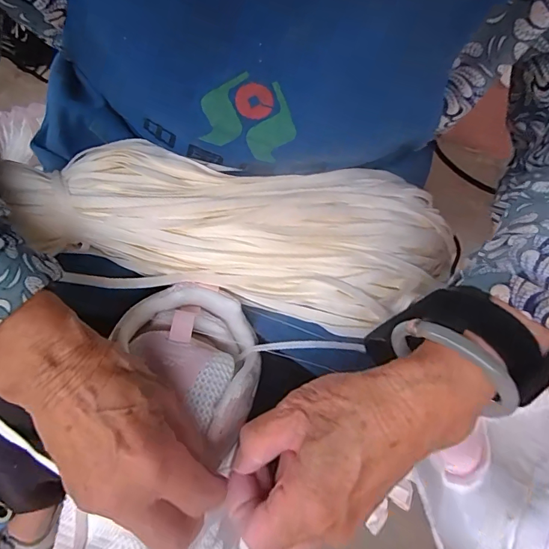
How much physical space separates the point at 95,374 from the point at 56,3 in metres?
0.217

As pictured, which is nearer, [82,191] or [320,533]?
[320,533]

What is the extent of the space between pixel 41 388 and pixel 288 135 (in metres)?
0.210

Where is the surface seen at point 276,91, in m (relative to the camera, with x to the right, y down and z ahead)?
(0.001, -0.117, 0.249)

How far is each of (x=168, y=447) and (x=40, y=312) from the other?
96 millimetres

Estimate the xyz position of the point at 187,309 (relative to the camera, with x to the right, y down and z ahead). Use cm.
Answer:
(-7.3, 2.6, 33.4)

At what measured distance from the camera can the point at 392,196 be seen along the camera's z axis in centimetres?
34.9

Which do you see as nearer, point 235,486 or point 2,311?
point 2,311

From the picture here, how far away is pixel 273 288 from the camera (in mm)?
319

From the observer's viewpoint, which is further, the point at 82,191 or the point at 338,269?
the point at 338,269

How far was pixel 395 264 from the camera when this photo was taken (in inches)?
13.30

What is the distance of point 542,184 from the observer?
274 mm

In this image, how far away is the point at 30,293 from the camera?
20.6cm

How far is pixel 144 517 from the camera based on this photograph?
0.216 meters

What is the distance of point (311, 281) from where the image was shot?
31.7 centimetres

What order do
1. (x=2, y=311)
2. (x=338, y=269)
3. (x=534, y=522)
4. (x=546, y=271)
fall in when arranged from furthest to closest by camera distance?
(x=534, y=522), (x=338, y=269), (x=546, y=271), (x=2, y=311)

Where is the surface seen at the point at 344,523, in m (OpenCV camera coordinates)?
(0.031, 0.115, 0.216)

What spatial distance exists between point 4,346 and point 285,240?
0.197 metres

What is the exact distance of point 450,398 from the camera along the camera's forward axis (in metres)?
0.226

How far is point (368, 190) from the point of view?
0.344m

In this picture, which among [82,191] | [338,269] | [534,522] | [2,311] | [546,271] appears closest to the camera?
[2,311]

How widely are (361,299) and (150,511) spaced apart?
19.0 cm

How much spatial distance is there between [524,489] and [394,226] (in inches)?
9.26
